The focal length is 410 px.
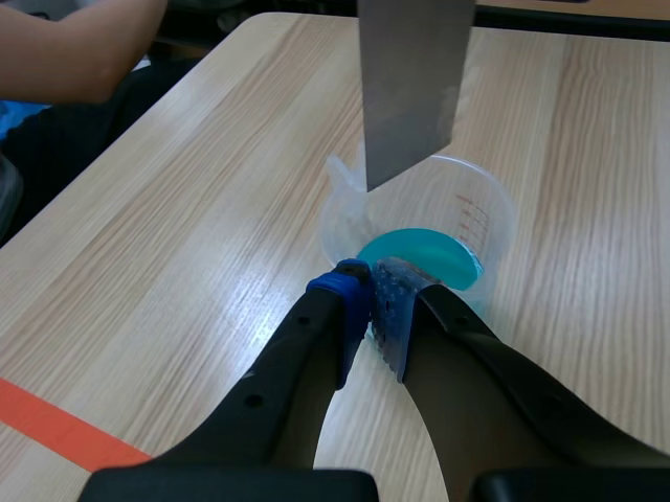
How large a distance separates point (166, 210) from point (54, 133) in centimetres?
45.2

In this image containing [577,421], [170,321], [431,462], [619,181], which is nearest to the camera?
[577,421]

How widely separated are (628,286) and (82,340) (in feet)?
1.19

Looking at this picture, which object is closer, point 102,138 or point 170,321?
point 170,321

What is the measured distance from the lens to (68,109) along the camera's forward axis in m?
0.66

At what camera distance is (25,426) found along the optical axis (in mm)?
246

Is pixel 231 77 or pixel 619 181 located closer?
pixel 619 181

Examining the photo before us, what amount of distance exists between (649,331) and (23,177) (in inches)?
30.62

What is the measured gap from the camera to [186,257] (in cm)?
31.2

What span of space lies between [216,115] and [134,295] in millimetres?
214

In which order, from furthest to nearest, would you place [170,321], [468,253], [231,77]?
1. [231,77]
2. [170,321]
3. [468,253]

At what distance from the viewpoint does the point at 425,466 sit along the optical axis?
0.21 m

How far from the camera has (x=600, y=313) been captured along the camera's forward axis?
254mm

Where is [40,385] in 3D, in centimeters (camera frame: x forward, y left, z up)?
(26.1, 19.1, -8.1)

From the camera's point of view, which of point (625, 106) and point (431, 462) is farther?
point (625, 106)

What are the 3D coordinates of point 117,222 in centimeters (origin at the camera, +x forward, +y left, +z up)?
(34.2, 18.4, 3.1)

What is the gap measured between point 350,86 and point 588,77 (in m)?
0.23

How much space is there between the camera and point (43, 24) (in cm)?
44.6

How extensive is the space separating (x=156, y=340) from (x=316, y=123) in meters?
0.24

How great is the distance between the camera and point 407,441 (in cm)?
22.1

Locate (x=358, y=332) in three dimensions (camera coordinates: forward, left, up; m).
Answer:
(0.109, -0.005, -0.019)

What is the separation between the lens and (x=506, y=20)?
0.49 m

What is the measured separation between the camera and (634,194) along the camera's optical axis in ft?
1.01
